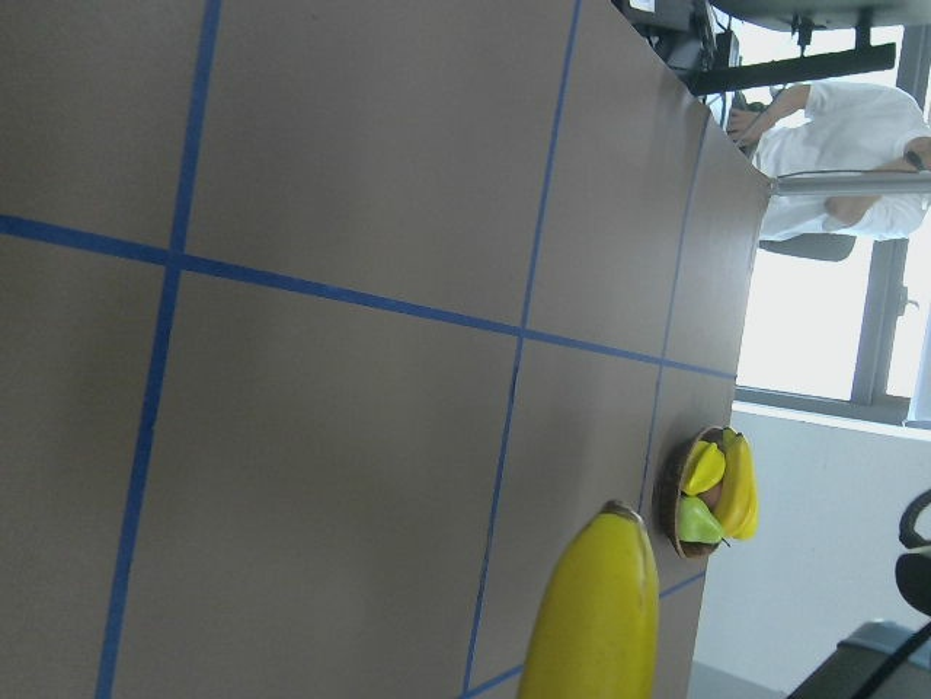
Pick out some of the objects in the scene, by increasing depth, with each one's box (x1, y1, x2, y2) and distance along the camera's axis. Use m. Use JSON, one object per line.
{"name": "yellow banana", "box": [518, 501, 659, 699], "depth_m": 0.200}
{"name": "green pear", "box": [678, 497, 724, 545], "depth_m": 1.082}
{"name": "yellow banana", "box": [681, 441, 726, 495], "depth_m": 1.085}
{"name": "yellow banana", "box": [713, 434, 758, 539], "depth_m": 1.095}
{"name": "brown wicker basket", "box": [655, 427, 723, 559], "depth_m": 1.102}

